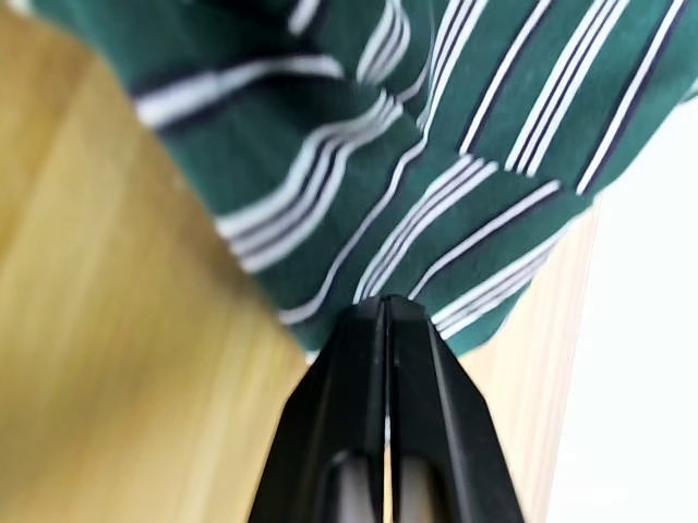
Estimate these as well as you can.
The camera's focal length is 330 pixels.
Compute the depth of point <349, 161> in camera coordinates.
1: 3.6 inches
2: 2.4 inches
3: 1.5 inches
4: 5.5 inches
1
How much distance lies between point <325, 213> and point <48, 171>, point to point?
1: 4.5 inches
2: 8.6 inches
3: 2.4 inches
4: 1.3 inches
3
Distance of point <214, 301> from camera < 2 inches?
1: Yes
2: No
2
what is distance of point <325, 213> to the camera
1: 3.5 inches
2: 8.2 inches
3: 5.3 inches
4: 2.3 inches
1
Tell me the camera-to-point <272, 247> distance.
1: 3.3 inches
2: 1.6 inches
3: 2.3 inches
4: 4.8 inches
1
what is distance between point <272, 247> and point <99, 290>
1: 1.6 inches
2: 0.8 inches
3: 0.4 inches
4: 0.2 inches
1
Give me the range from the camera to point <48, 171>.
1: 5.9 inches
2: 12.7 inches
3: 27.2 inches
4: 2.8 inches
4
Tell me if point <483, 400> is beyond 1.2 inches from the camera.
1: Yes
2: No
1
